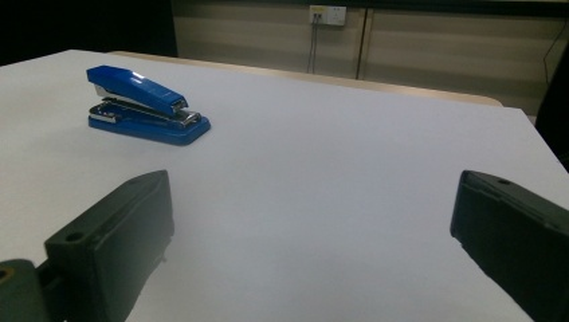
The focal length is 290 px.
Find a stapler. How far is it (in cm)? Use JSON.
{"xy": [141, 110], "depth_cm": 29.6}
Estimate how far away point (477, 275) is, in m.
0.16
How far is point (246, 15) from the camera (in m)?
1.49
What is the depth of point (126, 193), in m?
0.07
